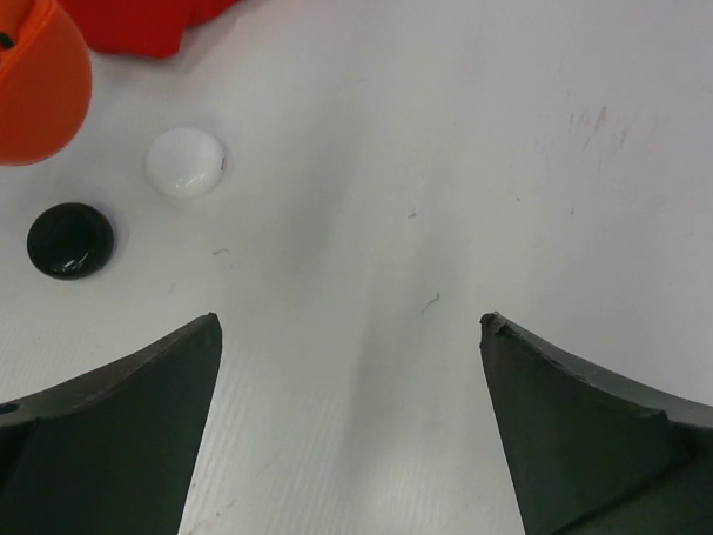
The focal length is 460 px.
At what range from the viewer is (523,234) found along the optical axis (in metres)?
0.30

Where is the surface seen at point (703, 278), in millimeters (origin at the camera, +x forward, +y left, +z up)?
(290, -222, -7)

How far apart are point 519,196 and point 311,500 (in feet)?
0.74

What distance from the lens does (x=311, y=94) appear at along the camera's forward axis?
1.067 feet

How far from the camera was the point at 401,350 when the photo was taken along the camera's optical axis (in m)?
0.28

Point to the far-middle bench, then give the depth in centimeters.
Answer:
[450, 165], 31.1 centimeters

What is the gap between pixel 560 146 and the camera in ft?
1.04

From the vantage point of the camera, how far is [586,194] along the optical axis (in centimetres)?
30.6

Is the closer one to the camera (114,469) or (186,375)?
(114,469)

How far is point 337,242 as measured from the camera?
0.29 metres

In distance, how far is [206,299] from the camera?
283 mm

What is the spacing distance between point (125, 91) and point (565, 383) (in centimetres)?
34.6

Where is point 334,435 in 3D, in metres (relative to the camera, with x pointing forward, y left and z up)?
(0.262, 0.013, -0.097)

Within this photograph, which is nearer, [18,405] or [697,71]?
[18,405]

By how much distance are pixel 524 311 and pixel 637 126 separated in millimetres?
161

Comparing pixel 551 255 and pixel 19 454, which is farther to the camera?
pixel 551 255

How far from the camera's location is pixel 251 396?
10.53 inches

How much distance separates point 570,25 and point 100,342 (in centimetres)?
39.6
